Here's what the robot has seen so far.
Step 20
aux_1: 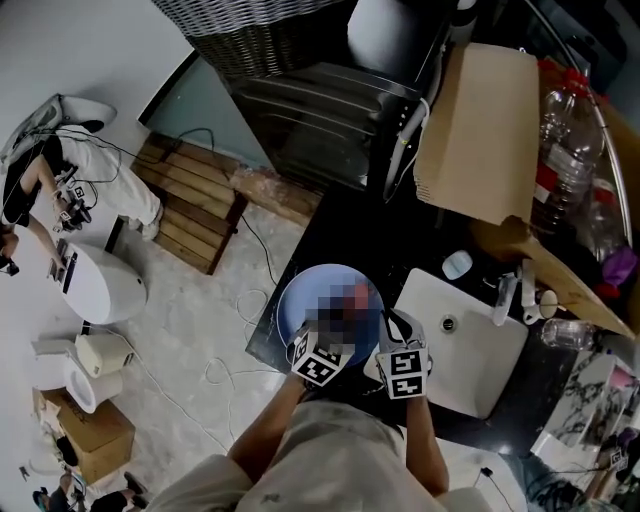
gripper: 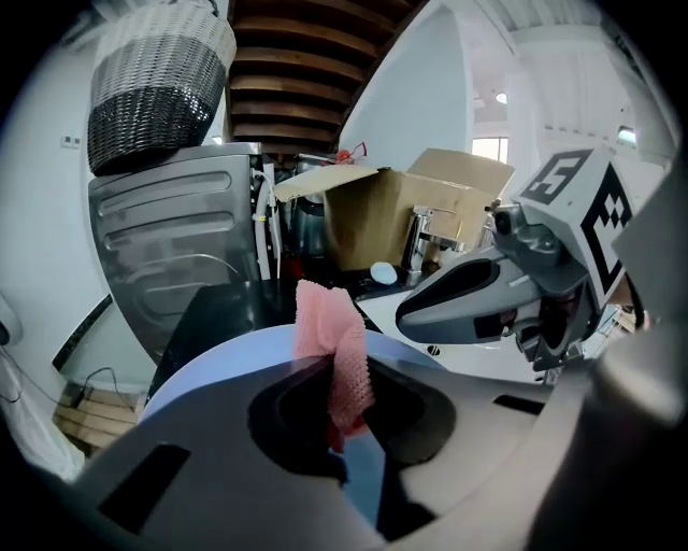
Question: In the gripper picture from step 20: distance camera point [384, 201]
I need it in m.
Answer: 0.388 meters

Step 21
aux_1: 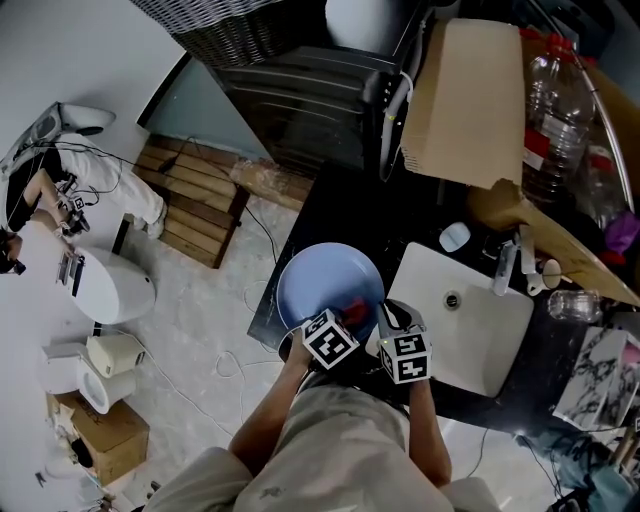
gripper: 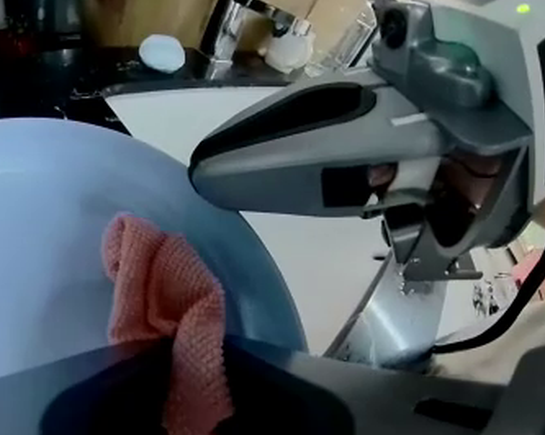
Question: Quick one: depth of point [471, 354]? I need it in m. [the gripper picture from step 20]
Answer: 0.191 meters

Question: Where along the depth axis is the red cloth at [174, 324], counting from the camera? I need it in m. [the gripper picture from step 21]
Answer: 0.092 meters

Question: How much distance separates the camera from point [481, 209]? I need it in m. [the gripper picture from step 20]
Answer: 0.469 meters

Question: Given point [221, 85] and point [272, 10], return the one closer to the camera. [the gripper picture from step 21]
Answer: Point [272, 10]

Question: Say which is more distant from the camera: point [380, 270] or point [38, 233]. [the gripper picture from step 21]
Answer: Point [380, 270]

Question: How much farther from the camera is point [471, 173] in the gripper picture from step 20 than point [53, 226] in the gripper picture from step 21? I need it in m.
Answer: 0.504 meters

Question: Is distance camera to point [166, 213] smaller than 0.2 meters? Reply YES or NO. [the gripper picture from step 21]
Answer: YES

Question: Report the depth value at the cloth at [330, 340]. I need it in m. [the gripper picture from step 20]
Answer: 0.102 meters

